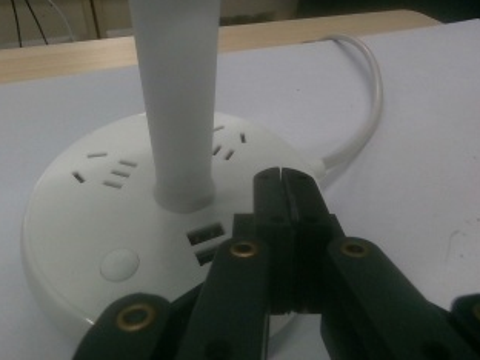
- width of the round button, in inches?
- Somewhere near 0.5 in.
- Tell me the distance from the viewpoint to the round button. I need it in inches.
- Approximately 4.2 in.
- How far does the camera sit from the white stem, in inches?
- The white stem sits about 3.6 in away.
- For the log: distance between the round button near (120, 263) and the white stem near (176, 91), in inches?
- They're about 2.3 in apart.
